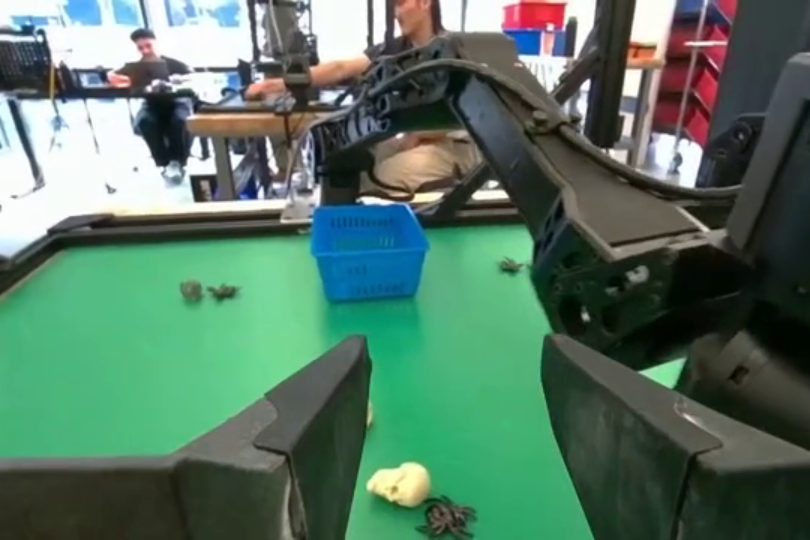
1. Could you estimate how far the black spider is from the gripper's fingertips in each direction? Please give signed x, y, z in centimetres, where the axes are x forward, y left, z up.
[15.1, -1.0, -11.4]
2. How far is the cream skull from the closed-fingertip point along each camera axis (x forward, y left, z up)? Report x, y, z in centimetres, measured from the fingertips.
[16.0, 1.4, -9.8]
